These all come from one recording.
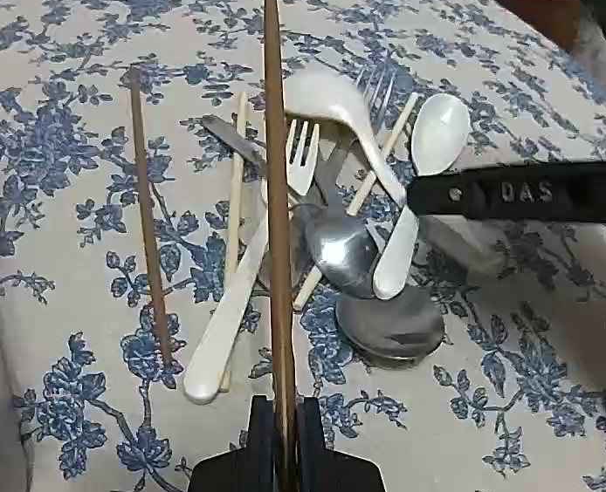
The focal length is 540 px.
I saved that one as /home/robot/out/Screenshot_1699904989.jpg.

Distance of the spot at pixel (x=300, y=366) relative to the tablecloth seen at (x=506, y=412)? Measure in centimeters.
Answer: about 9 cm
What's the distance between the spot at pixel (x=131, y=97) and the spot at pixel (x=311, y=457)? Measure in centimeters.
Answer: about 26 cm
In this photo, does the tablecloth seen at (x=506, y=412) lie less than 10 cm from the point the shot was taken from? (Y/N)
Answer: N
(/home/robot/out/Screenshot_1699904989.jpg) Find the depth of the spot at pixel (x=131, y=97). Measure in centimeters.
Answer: about 30 cm
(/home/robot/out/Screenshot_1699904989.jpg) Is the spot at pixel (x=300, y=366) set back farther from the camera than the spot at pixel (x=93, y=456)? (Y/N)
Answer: Y
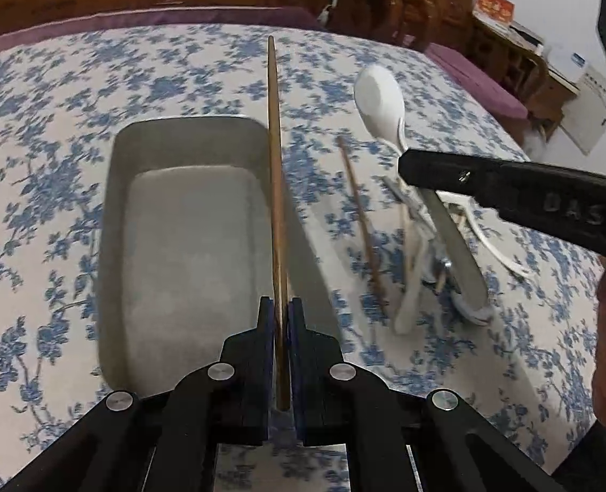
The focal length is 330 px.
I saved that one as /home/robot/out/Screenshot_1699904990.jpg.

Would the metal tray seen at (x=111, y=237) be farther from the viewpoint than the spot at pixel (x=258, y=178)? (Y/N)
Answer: N
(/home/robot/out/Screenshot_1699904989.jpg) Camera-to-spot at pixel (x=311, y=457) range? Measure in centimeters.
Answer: about 10 cm
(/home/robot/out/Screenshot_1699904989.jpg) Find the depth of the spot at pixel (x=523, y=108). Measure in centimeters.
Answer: about 37 cm
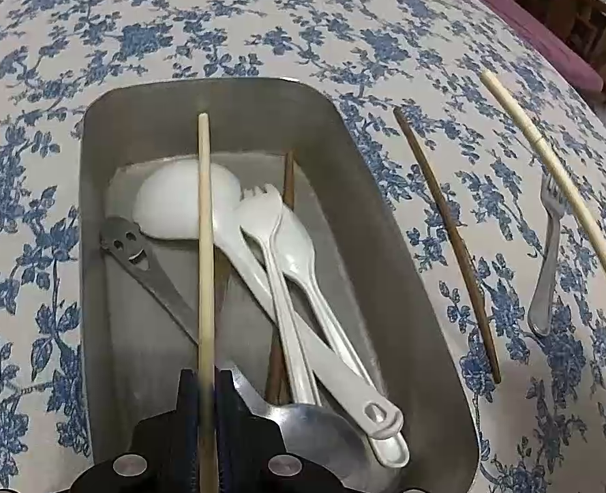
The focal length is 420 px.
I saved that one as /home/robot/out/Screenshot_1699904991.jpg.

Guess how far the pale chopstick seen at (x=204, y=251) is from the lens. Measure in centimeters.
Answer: about 15 cm
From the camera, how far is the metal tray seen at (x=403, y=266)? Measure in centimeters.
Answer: about 17 cm
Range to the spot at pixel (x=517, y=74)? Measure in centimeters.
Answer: about 46 cm
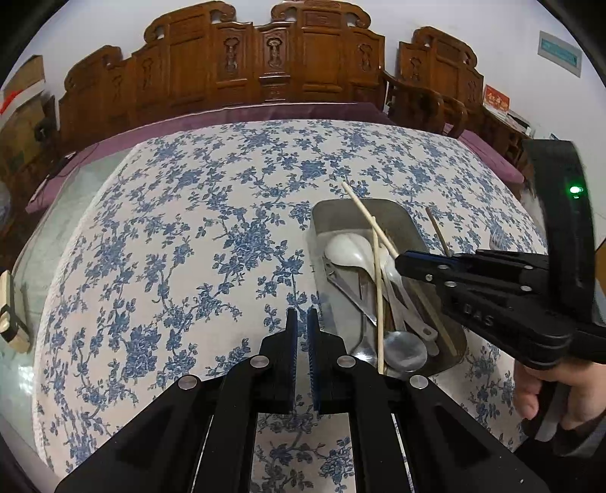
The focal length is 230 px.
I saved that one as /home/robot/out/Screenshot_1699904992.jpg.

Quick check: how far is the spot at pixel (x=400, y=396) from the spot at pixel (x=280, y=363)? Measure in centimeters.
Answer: about 5 cm
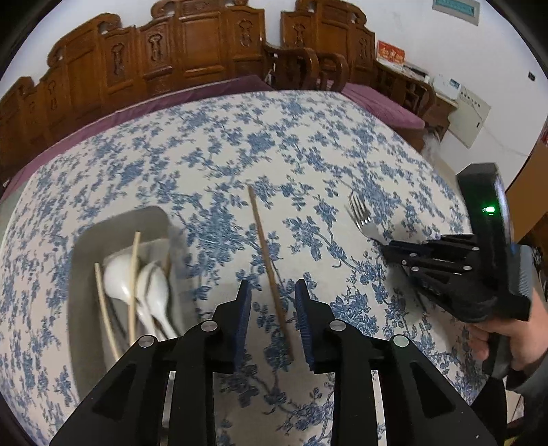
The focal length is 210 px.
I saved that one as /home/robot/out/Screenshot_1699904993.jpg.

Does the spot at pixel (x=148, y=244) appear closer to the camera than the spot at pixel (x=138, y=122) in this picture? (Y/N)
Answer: Y
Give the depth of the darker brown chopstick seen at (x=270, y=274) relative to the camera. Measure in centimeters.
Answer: about 21 cm
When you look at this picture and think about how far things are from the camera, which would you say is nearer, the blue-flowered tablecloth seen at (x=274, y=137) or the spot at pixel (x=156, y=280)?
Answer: the spot at pixel (x=156, y=280)
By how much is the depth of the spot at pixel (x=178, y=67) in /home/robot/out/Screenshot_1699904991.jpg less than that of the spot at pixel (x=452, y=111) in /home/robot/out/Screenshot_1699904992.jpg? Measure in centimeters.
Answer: 37 cm
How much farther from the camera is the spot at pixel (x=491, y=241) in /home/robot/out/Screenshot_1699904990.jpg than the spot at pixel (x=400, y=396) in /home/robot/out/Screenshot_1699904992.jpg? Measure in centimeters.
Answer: 25 cm
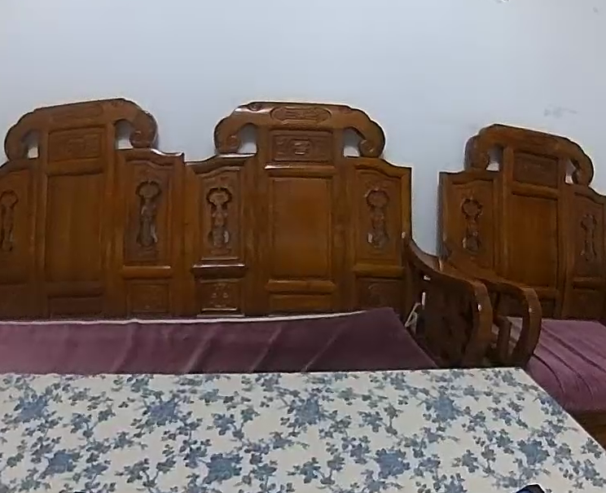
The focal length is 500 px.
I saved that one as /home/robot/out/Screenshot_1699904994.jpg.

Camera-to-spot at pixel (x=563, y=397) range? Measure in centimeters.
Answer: about 103 cm
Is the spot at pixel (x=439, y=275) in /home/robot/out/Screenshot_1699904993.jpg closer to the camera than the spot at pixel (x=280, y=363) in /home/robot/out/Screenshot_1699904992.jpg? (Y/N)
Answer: N
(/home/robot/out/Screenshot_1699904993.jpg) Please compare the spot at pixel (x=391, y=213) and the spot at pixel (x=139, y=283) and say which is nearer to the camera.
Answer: the spot at pixel (x=139, y=283)
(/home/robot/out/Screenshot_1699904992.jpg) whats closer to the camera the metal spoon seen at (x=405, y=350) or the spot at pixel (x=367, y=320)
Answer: the metal spoon seen at (x=405, y=350)
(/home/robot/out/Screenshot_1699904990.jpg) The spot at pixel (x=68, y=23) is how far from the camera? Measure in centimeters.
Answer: about 69 cm
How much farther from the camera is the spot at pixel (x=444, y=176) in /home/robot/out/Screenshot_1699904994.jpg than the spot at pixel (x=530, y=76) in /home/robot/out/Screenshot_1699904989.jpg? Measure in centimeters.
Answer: 119 cm
